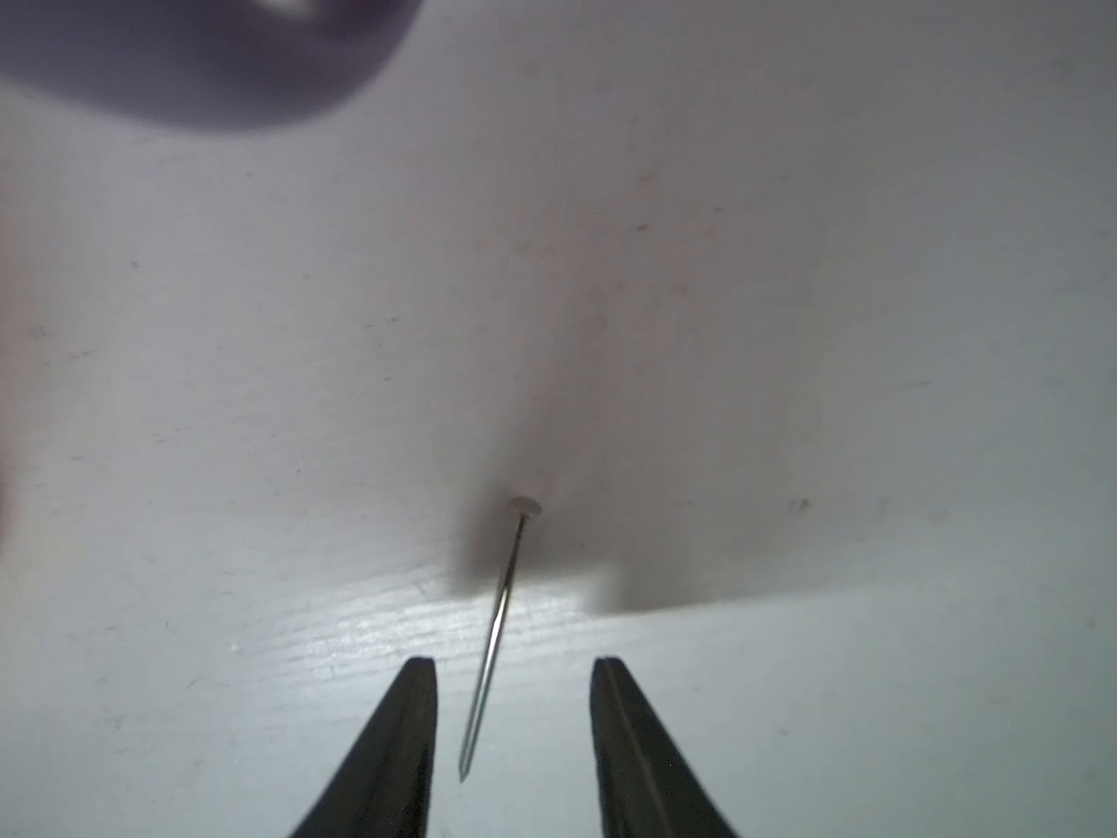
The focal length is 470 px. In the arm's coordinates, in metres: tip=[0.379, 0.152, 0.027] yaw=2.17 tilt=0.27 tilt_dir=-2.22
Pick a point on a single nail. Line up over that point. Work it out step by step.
Single nail: pixel (500, 618)
Spot straight below the gripper: (519, 625)
Gap right in the image ≈ -0.005 m
Gap up in the image ≈ 0.002 m
Image right, in the arm's axes = (cos(yaw), sin(yaw)) = (cos(2.17), sin(2.17)) = (-0.564, 0.826)
Image up, in the arm's axes = (-sin(yaw), cos(yaw)) = (-0.826, -0.564)
Move = gap right × image right + gap up × image up = -0.005 × (-0.564, 0.826) + 0.002 × (-0.826, -0.564) = (0.001, -0.005) m
Target = tip + move = (0.379, 0.152) + (0.001, -0.005) = (0.380, 0.147) m
Length of the move = √(0.001² + (-0.005)²) = 0.005 m
Lined up before the move (within 0.02 m)? 0.005 < 0.02, so yes
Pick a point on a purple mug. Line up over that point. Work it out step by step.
Purple mug: pixel (165, 59)
Spot straight below the gripper: (519, 625)
Gap right in the image ≈ -0.068 m
Gap up in the image ≈ 0.111 m
Image right, in the arm's axes = (cos(yaw), sin(yaw)) = (cos(2.17), sin(2.17)) = (-0.564, 0.826)
Image up, in the arm's axes = (-sin(yaw), cos(yaw)) = (-0.826, -0.564)
Move = gap right × image right + gap up × image up = -0.068 × (-0.564, 0.826) + 0.111 × (-0.826, -0.564) = (-0.053, -0.119) m
Target = tip + move = (0.379, 0.152) + (-0.053, -0.119) = (0.326, 0.033) m
Length of the move = √((-0.053)² + (-0.119)²) = 0.130 m
Lined up before the move (within 0.02 m)? 0.130 ≥ 0.02, so no
